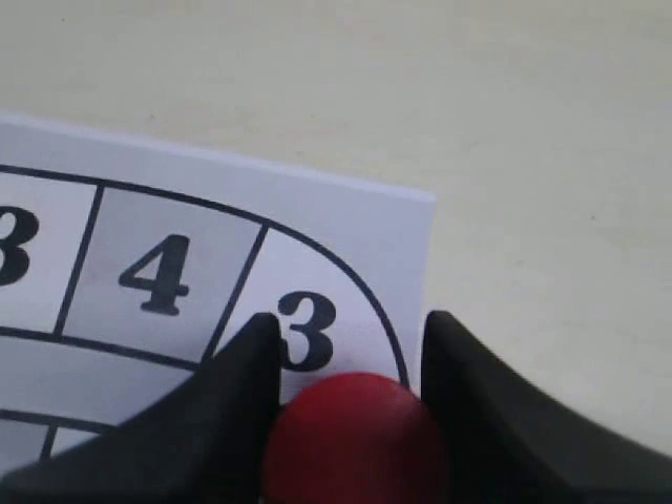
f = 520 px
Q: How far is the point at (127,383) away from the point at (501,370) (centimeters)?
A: Close to 10.1 cm.
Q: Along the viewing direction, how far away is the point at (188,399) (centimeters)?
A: I'd say 7.8 cm.
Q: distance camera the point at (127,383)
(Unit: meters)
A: It's roughly 0.141 m from the lens.
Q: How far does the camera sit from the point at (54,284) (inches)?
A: Close to 5.8 in.
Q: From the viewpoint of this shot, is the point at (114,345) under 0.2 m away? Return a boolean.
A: true
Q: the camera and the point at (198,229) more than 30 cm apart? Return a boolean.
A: false
